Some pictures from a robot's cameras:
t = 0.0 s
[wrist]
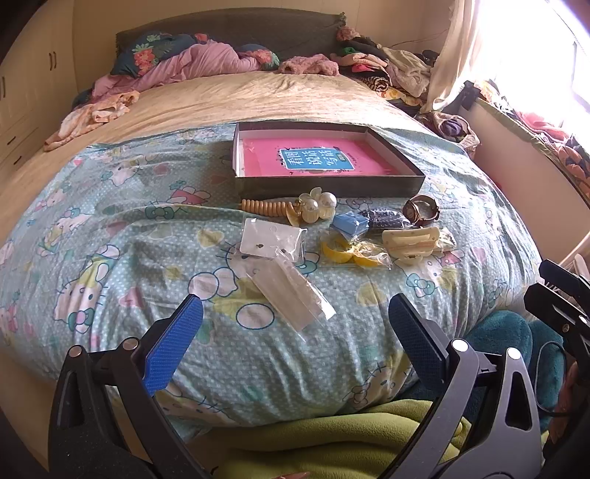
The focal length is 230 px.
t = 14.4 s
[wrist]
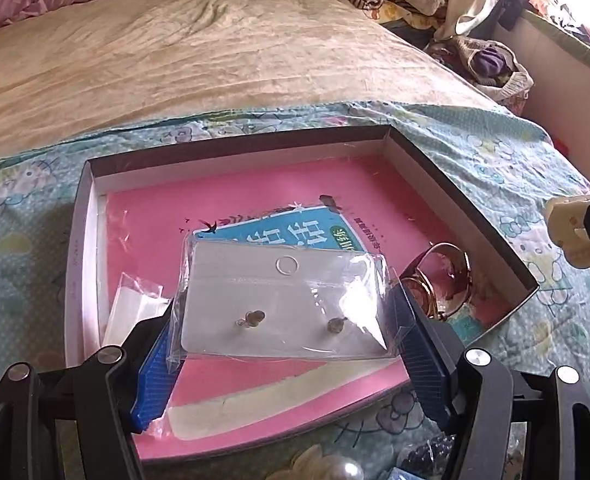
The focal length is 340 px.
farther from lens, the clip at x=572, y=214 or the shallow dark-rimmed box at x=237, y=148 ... the shallow dark-rimmed box
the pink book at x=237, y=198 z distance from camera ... 276 mm
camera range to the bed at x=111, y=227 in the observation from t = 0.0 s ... 235 mm
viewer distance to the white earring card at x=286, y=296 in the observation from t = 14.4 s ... 102 mm
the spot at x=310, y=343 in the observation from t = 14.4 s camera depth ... 96 mm
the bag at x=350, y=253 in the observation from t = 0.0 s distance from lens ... 245 mm
